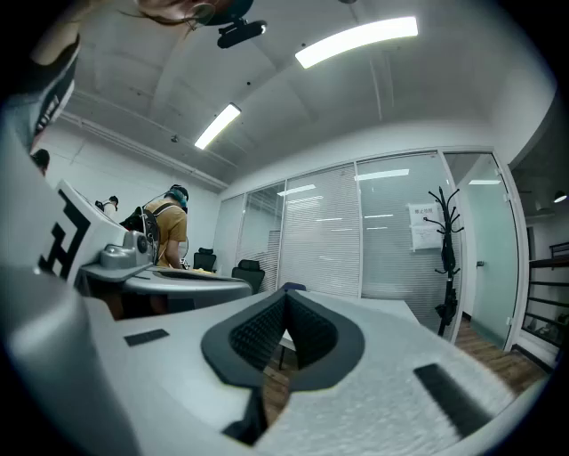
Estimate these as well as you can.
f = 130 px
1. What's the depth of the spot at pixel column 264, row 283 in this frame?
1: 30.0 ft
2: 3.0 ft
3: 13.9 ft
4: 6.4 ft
4
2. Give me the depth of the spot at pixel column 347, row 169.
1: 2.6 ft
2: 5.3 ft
2
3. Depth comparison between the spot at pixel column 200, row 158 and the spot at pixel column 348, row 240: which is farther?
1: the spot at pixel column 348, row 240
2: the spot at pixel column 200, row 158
2
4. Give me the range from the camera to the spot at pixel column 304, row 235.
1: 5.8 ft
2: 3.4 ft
1
